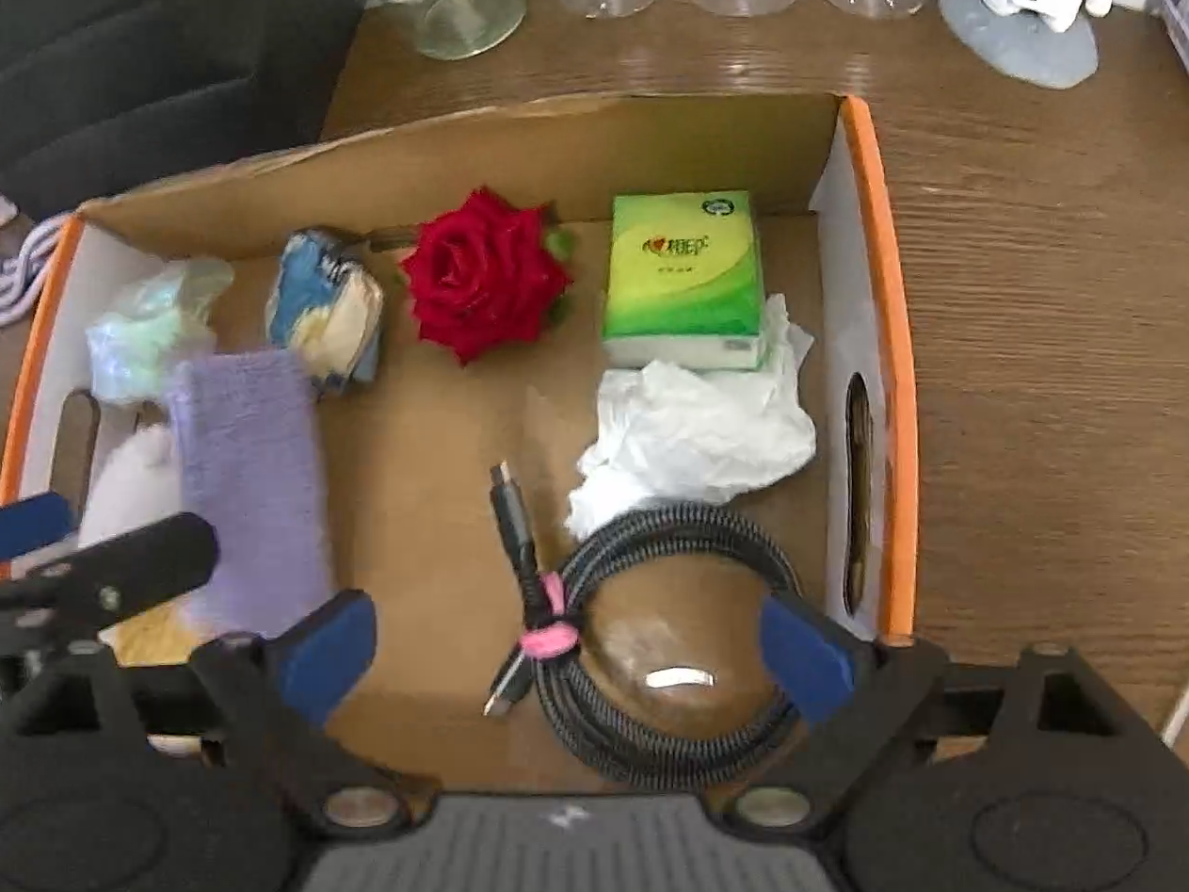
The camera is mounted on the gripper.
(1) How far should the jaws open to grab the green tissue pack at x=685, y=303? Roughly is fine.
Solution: Maybe 5 centimetres.
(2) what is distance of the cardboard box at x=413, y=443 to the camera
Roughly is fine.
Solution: Its depth is about 26 centimetres.
